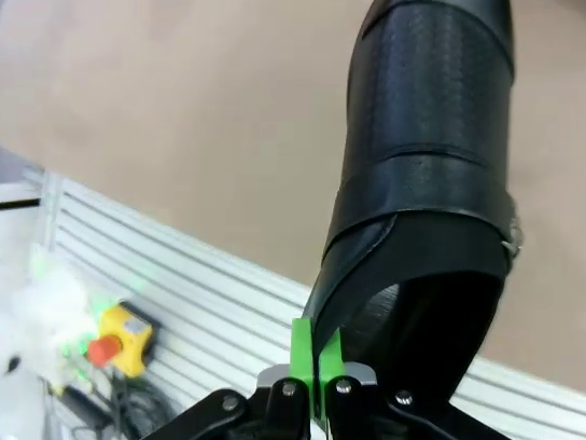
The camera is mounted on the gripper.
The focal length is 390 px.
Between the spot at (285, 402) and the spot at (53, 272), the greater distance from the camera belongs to the spot at (53, 272).
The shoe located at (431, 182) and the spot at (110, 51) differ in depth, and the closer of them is the shoe located at (431, 182).
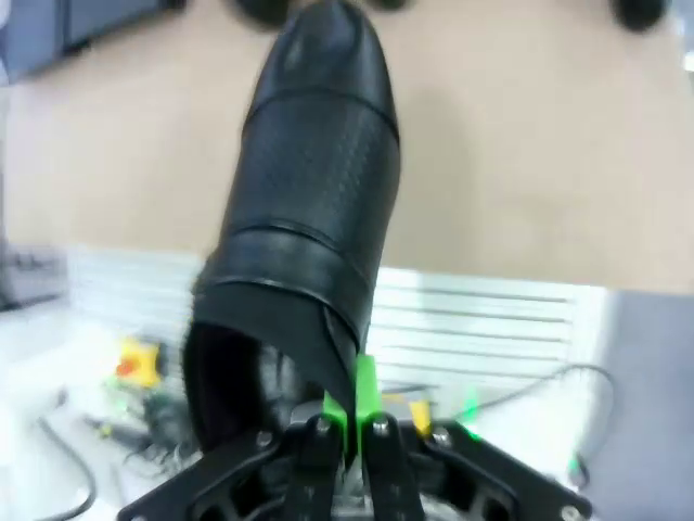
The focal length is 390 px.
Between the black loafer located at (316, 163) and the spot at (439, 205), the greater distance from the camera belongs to the spot at (439, 205).
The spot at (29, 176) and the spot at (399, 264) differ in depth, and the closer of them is the spot at (399, 264).
